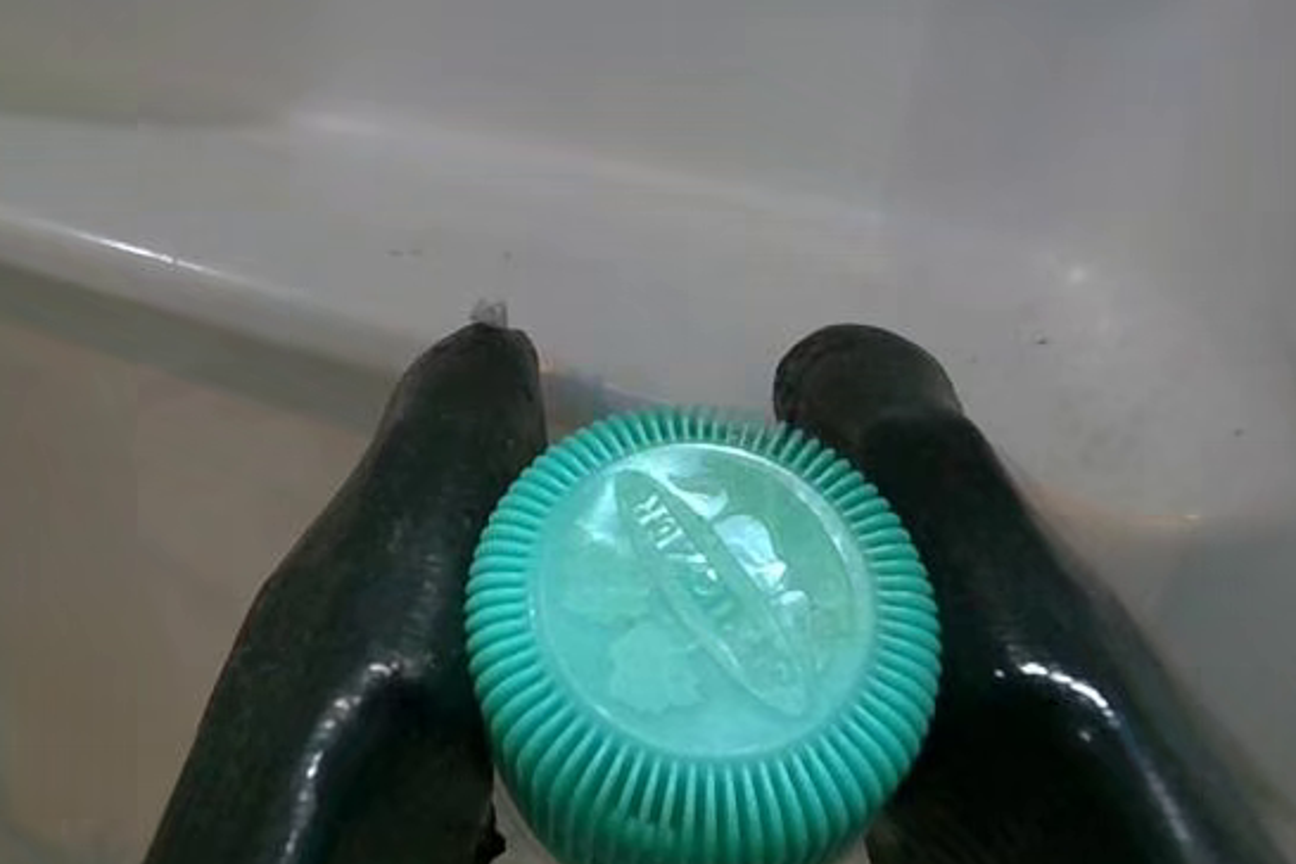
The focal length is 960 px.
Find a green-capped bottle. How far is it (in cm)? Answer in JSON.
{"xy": [703, 646], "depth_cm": 6.2}
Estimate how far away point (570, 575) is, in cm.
6.3
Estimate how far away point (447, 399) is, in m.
0.078
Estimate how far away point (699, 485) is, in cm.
6.8
